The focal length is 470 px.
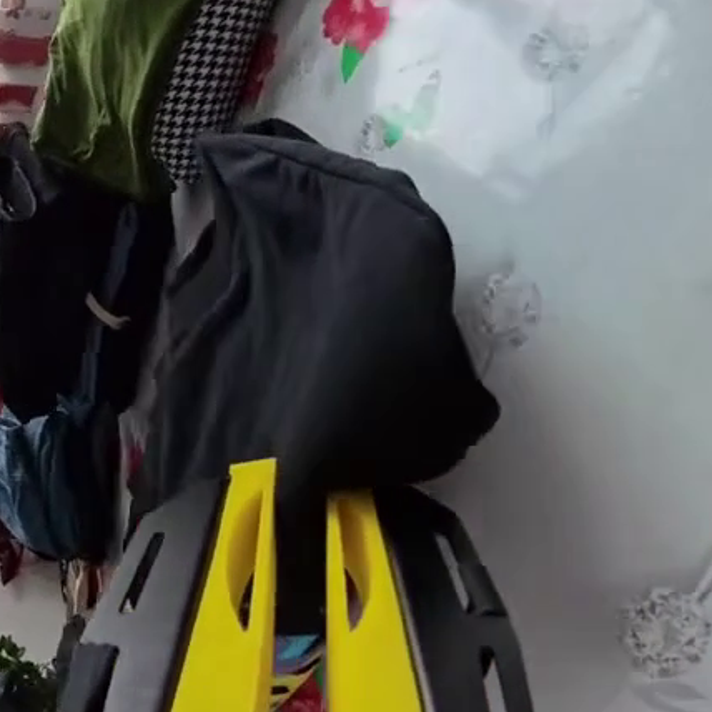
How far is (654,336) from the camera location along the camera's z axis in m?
0.166

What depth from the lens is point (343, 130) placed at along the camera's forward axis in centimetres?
33.7

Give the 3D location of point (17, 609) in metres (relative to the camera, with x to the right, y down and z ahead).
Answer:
(-1.406, 1.004, 1.398)

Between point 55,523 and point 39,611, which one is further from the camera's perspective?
point 39,611

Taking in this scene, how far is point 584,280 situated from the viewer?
0.628 feet

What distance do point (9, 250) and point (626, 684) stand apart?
717mm

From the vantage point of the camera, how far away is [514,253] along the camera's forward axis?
8.65 inches

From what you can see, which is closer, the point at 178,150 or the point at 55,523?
the point at 178,150

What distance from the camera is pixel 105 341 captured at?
0.692 meters

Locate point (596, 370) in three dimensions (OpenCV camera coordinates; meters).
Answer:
(0.098, 0.002, 0.183)

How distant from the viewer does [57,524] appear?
2.774ft

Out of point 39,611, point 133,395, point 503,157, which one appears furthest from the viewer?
point 39,611

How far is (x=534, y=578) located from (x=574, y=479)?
0.155 ft

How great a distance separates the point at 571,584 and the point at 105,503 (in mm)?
1079

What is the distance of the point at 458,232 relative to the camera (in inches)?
9.77

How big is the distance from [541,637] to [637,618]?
0.046m

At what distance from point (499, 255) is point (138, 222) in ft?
1.856

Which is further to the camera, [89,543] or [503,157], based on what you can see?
[89,543]

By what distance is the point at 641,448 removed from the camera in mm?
163

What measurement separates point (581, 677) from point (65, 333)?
0.759 meters

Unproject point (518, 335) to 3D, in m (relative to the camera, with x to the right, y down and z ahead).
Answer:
(0.074, -0.011, 0.214)

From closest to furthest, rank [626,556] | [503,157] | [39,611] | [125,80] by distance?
[626,556], [503,157], [125,80], [39,611]

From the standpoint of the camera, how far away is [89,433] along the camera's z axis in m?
0.922
